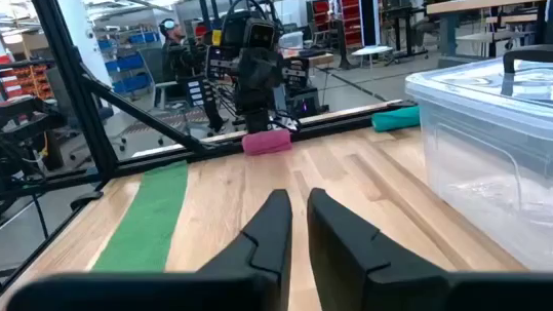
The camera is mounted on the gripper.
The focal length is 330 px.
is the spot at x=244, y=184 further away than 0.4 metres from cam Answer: Yes
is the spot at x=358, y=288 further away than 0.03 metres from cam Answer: Yes
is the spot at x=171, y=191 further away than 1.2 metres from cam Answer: No
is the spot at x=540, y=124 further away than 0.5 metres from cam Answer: No
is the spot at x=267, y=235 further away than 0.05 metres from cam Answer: Yes
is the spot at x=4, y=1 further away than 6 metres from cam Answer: No
